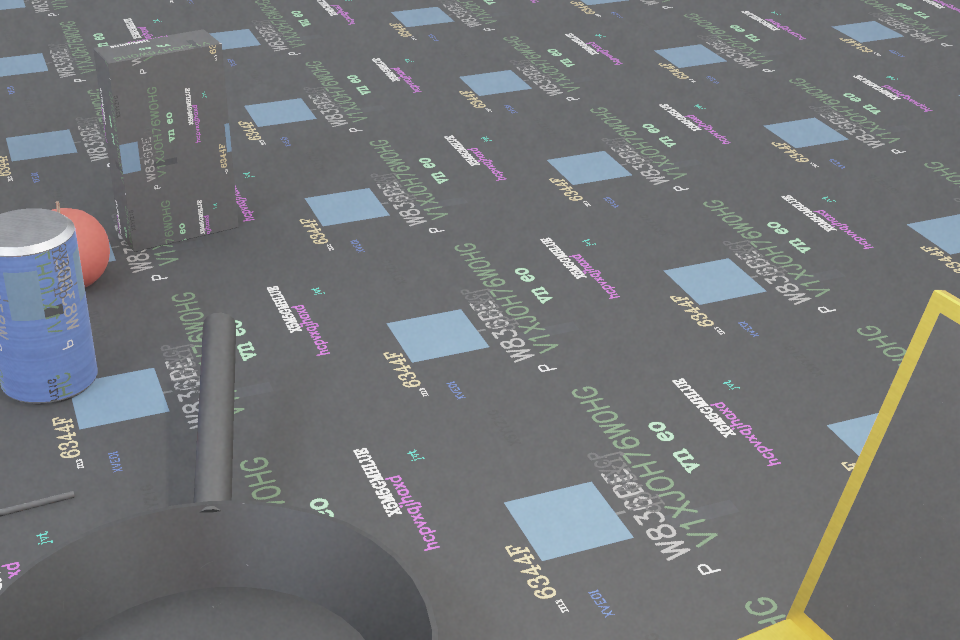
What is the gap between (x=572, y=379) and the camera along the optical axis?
100.1cm

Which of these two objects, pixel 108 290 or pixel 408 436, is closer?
pixel 408 436

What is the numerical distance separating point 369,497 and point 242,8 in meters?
1.00

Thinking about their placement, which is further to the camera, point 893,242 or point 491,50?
point 491,50

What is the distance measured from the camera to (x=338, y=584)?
2.576 feet

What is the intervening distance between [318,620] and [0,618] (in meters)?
0.17

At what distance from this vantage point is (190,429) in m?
0.95

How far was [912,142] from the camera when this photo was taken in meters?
1.37

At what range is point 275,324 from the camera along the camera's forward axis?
1066 millimetres

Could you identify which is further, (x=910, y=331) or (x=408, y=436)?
(x=910, y=331)

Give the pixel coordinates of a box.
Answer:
[167, 137]

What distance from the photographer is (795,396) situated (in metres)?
0.98

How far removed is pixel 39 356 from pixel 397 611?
1.132 ft

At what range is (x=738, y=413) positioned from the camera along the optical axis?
965 millimetres

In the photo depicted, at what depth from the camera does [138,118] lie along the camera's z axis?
1.11m

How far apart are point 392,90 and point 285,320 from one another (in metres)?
0.48

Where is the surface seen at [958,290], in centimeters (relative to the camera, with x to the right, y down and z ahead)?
(37.9, -2.3, 111.5)

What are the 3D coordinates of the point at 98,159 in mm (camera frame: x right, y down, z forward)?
(-360, -151, 1329)
